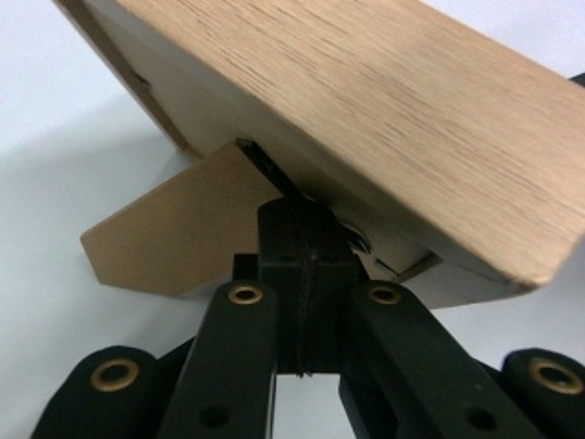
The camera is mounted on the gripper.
- the brown cardboard stand at <169, 240> depth estimate (centimetres): 11.3
- the surface at <66, 229> depth estimate (centimetres): 15.5
- the surface at <203, 202> depth estimate (centimetres): 10.1
- the surface at <326, 275> depth estimate (centimetres): 7.6
- the surface at <174, 267> depth estimate (centimetres): 12.0
